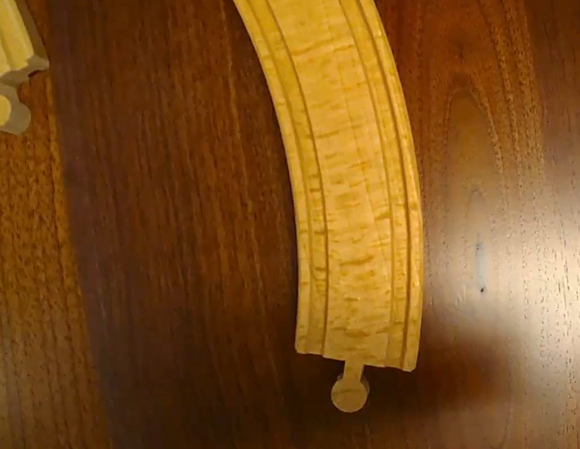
- depth order the surface at column 464, row 223 vs the surface at column 4, row 180 - farther: the surface at column 4, row 180
- the surface at column 470, row 92 depth: 18.0 centimeters
- the surface at column 226, row 292 depth from viewpoint: 19.4 centimeters
- camera-to-surface at column 91, row 25 distance: 20.9 centimeters
- range the surface at column 22, row 419 to the surface at column 470, row 92: 20.2 centimeters
- the surface at column 22, row 419 distance to camera: 20.9 centimeters
- the surface at column 228, row 230 camera distance: 19.5 centimeters
